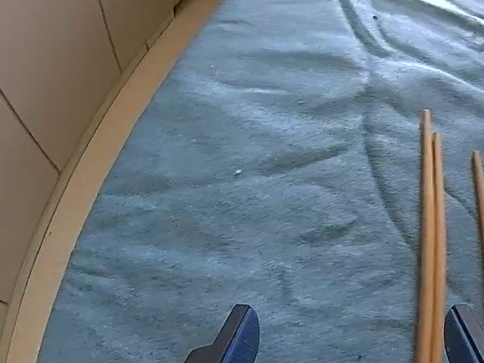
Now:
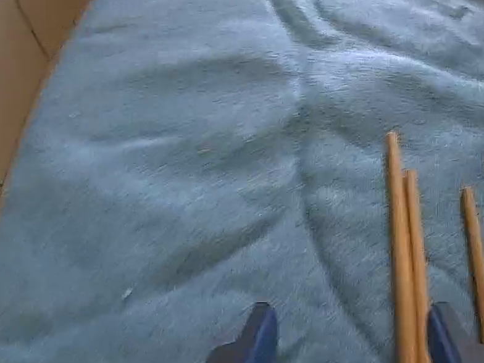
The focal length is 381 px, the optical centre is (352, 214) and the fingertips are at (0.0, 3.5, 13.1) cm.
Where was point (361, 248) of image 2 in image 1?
[401, 173]
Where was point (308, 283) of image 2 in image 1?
[363, 187]
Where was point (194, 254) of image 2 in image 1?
[289, 157]
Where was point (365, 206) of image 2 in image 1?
[405, 149]
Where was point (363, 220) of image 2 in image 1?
[403, 157]
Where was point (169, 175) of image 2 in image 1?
[277, 111]
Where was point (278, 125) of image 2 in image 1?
[351, 95]
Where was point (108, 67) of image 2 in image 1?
[235, 44]
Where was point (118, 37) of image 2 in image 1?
[241, 28]
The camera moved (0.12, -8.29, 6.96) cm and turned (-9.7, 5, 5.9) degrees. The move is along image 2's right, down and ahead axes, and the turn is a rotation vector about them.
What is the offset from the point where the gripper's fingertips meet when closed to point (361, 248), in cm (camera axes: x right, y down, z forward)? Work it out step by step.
Same point in image 1: (401, 173)
Lens distortion: small
Corrected for the turn = (401, 173) rotated by (9.7, -5, -5.9) degrees = (361, 103)
Disparity in y = 103 - 248 = -145 px
Pixels from centre = 103 - 214 = -111 px
Depth = (focal length * move down - pixels from centre * move ahead) / disparity = (381 * (-8.29) - (-111) * 6.96) / (-145) = (-3158.49 - (-772.56)) / (-145) = -2385.93 / (-145) = 16.5 cm
Right of the camera = (x - centre x) * depth / focal length = (361 - 352) * 16.5 / 381 = 0.4 cm
Down from the camera = (y - centre y) * depth / focal length = (248 - 214) * 16.5 / 381 = 1.5 cm
Offset = (right, down, depth) - fingertips = (0.4, 1.5, 16.5) - (0.0, 3.5, 13.1) = (0.4, -2.0, 3.4) cm
Is that point where the fingertips would close? no
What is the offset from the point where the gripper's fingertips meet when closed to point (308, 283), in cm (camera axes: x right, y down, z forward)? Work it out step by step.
Same point in image 1: (363, 187)
Lens distortion: small
Corrected for the turn = (363, 187) rotated by (9.7, -5, -5.9) degrees = (323, 121)
Disparity in y = 121 - 283 = -162 px
Pixels from centre = 121 - 214 = -93 px
Depth = (focal length * move down - pixels from centre * move ahead) / disparity = (381 * (-8.29) - (-93) * 6.96) / (-162) = (-3158.49 - (-647.28)) / (-162) = -2511.21 / (-162) = 15.5 cm
Right of the camera = (x - centre x) * depth / focal length = (308 - 352) * 15.5 / 381 = -1.8 cm
Down from the camera = (y - centre y) * depth / focal length = (283 - 214) * 15.5 / 381 = 2.8 cm
Offset = (right, down, depth) - fingertips = (-1.8, 2.8, 15.5) - (0.0, 3.5, 13.1) = (-1.8, -0.7, 2.4) cm
Is that point where the fingertips would close? no
